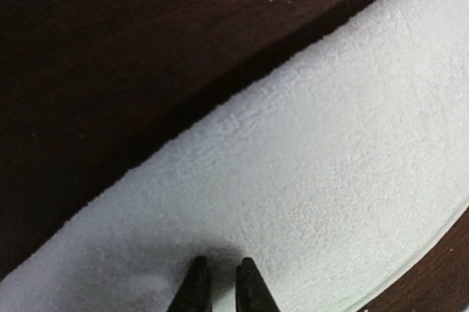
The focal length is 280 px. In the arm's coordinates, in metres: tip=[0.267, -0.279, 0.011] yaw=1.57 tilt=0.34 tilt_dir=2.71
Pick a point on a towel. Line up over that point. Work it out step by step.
Towel: pixel (337, 167)
Going straight down, the gripper lands at: (223, 268)
Gap right in the image ≈ 0.041 m
Gap up in the image ≈ 0.037 m
Image right, in the arm's axes = (cos(yaw), sin(yaw)) = (cos(1.57), sin(1.57)) = (0.001, 1.000)
Image up, in the arm's axes = (-sin(yaw), cos(yaw)) = (-1.000, 0.001)
Move = gap right · image right + gap up · image up = 0.041 · (0.001, 1.000) + 0.037 · (-1.000, 0.001) = (-0.037, 0.041) m
Goal = tip + move = (0.267, -0.279) + (-0.037, 0.041) = (0.230, -0.238) m
Distance to move = √((-0.037)² + 0.041²) = 0.055 m
Lined up before the move (within 0.02 m)? 0.055 ≥ 0.02, so no
